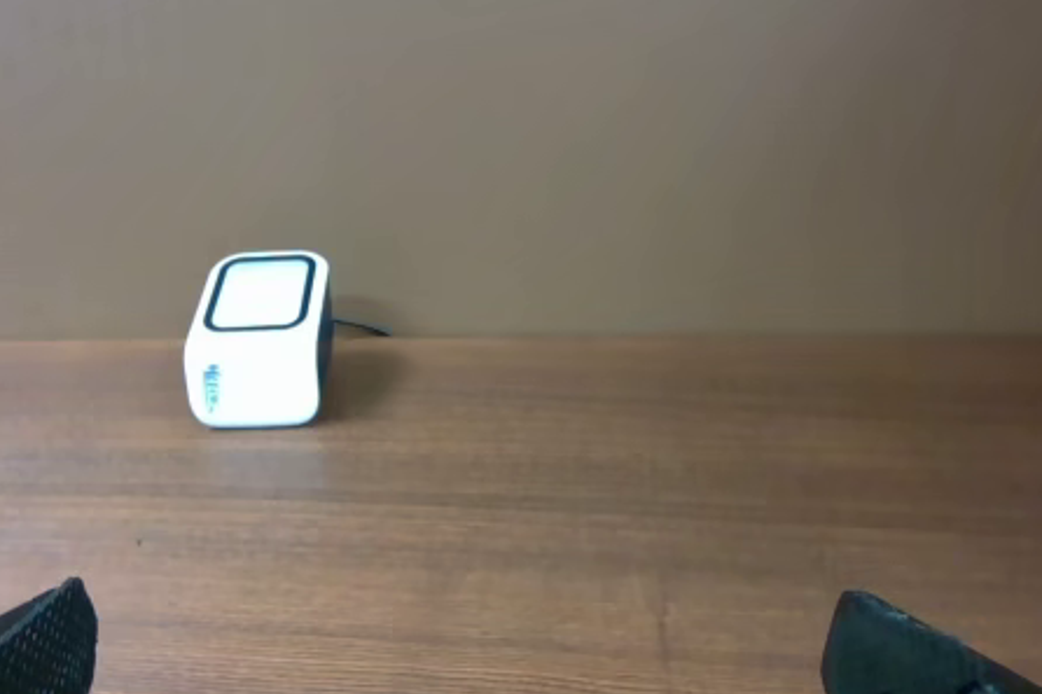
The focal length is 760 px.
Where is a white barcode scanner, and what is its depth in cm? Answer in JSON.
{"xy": [258, 354], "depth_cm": 50.1}
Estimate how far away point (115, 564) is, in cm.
39.8
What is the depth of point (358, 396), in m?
0.560
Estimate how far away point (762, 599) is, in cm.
35.6
